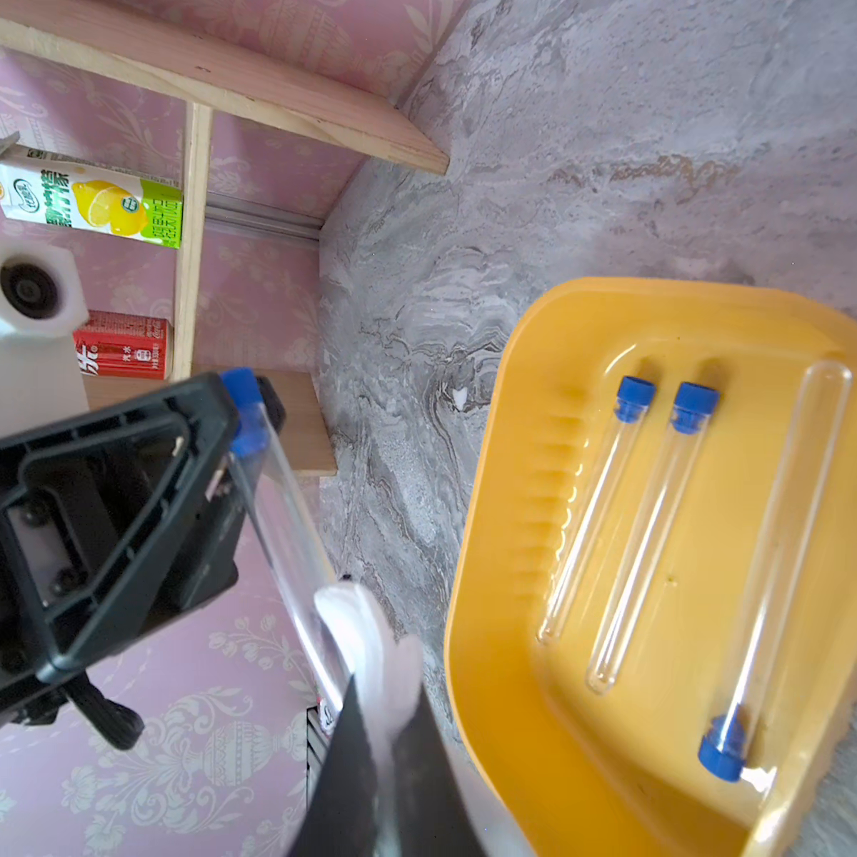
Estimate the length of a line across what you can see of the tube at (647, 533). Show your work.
Actual size ~ 16.2 cm
Edges: (591, 689), (701, 386)
Apparent size = sqrt((701 - 591)**2 + (689 - 386)**2) = 322 px
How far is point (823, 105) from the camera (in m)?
0.187
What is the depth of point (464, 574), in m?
0.283
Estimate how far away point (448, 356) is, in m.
0.424
